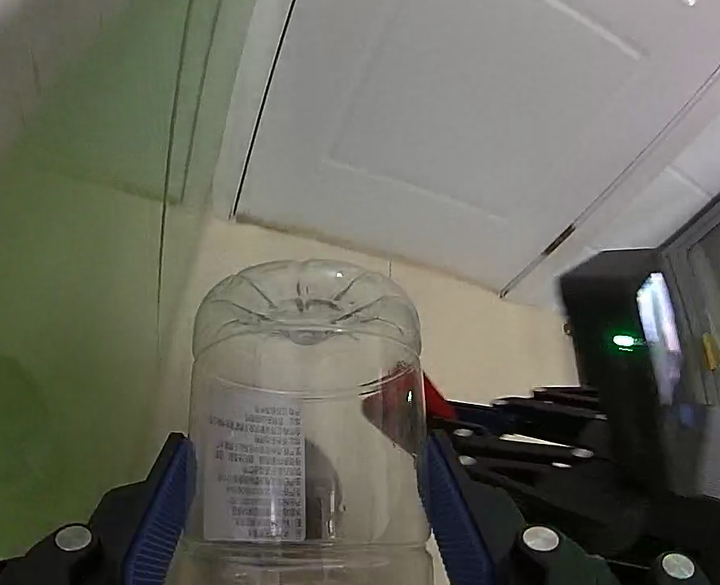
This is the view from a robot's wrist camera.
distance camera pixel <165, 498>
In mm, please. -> 84 millimeters
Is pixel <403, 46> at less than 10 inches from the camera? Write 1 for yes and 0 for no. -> 0
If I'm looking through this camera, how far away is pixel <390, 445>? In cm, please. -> 9.6 centimeters
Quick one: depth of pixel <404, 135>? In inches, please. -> 34.6 inches
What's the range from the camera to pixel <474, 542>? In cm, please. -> 7.7 centimeters
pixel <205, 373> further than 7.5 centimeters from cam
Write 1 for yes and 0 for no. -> 1
